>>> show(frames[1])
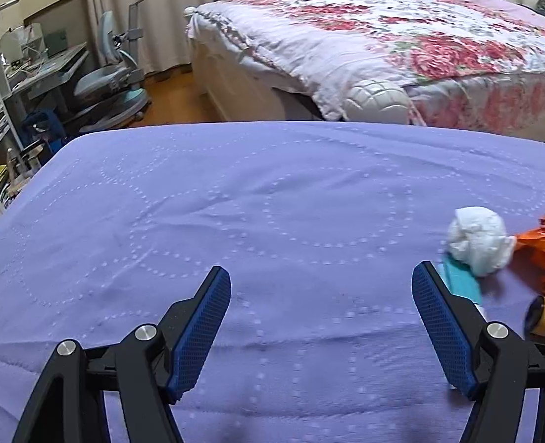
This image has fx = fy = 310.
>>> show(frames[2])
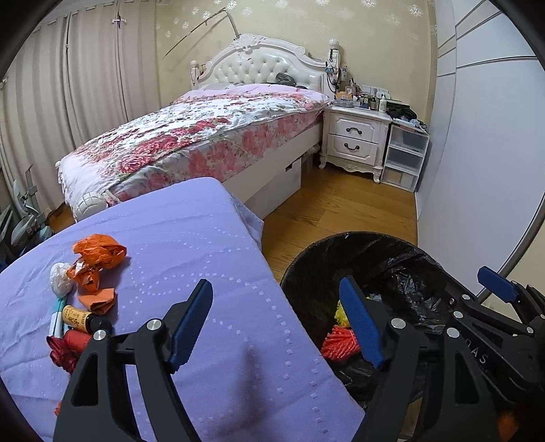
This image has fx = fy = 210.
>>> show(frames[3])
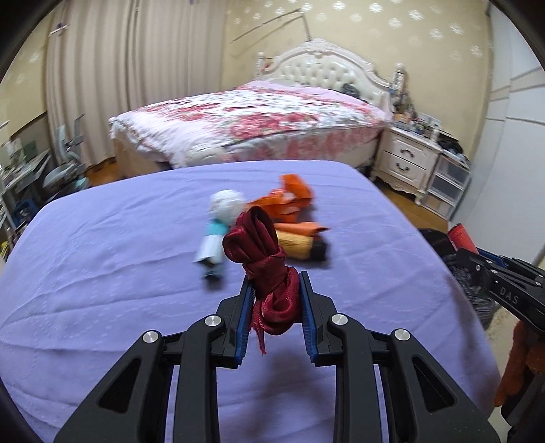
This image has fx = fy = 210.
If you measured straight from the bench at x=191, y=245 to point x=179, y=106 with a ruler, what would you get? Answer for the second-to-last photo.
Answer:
73.4 in
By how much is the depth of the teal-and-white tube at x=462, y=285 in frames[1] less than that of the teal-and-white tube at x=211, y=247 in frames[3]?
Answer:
1.3 in
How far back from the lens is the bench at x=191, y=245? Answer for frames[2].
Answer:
8.4 in
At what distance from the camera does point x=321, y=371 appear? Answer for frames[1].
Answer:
5.7 in
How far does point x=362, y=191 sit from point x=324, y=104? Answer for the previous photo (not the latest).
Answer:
28.0 in
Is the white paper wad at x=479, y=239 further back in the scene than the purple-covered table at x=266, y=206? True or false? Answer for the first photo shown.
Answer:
false
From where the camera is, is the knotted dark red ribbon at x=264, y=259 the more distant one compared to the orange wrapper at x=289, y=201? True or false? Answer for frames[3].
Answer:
false
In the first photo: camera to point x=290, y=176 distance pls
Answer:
10.0 in
